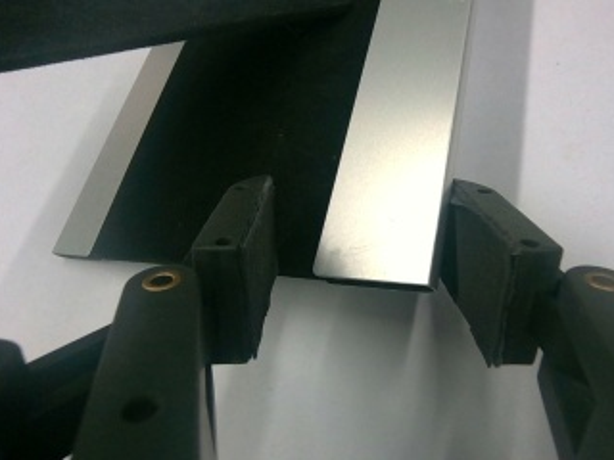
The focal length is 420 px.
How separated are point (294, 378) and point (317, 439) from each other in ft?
0.057

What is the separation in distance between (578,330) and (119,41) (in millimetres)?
136

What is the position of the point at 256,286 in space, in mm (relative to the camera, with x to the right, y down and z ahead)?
(-10, 11, 85)

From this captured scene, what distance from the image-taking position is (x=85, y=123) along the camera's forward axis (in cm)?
21.8

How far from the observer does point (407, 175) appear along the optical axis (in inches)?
3.84

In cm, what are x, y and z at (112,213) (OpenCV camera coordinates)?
(-7.6, -0.6, 16.8)

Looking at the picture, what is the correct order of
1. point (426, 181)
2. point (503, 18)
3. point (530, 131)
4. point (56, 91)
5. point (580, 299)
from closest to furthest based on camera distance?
1. point (580, 299)
2. point (426, 181)
3. point (530, 131)
4. point (503, 18)
5. point (56, 91)

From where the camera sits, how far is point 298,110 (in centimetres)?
14.3

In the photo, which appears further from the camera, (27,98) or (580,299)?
(27,98)

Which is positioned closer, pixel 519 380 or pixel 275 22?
pixel 519 380

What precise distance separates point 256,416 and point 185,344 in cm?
6.8

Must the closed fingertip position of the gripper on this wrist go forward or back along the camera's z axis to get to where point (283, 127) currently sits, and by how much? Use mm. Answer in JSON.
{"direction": "forward", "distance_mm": 36}

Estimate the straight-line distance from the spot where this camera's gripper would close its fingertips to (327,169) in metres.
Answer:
0.022

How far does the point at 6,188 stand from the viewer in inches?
8.70

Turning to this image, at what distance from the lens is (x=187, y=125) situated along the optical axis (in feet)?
0.555

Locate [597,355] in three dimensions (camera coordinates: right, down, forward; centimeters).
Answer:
(4.1, 1.8, 5.5)

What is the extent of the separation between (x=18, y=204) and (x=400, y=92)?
195mm

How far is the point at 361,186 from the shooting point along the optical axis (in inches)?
3.99

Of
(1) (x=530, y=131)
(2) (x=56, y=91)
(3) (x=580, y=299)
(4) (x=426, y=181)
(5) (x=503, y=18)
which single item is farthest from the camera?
(2) (x=56, y=91)

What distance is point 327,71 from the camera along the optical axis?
5.63 inches

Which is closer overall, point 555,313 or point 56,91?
point 555,313

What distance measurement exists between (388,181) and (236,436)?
0.083 m

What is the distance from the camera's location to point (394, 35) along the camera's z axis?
123 millimetres

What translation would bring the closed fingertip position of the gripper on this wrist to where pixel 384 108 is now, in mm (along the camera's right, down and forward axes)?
(9, -28, 3)

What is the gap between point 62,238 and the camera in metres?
0.177

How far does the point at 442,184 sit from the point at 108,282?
5.17 inches

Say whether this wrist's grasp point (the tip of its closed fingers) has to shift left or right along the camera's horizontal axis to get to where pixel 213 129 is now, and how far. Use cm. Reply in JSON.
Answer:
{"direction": "left", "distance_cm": 4.7}
